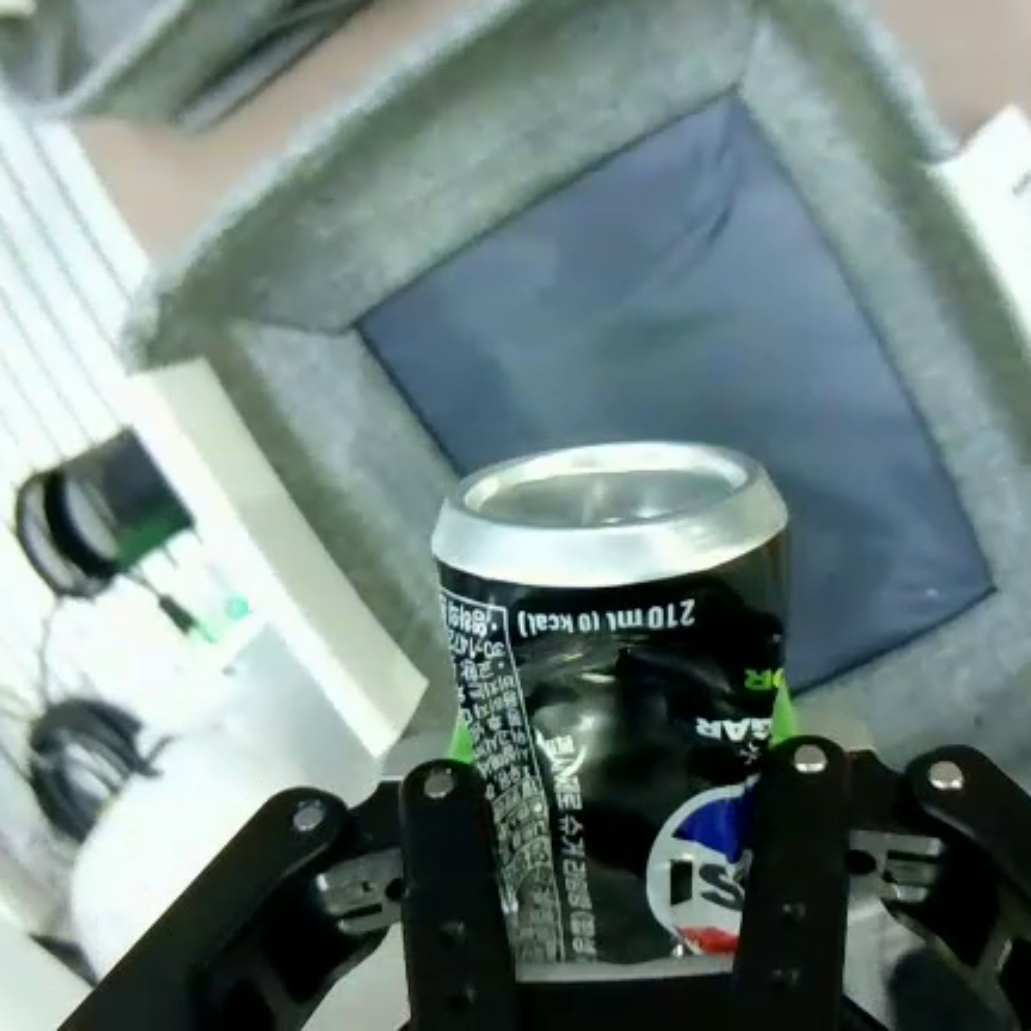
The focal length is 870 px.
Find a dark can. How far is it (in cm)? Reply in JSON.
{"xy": [609, 576], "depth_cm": 10.4}
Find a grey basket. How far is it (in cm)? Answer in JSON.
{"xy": [132, 41], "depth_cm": 20.1}
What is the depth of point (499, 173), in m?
0.27
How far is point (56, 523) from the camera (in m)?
0.42
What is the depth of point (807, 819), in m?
0.10
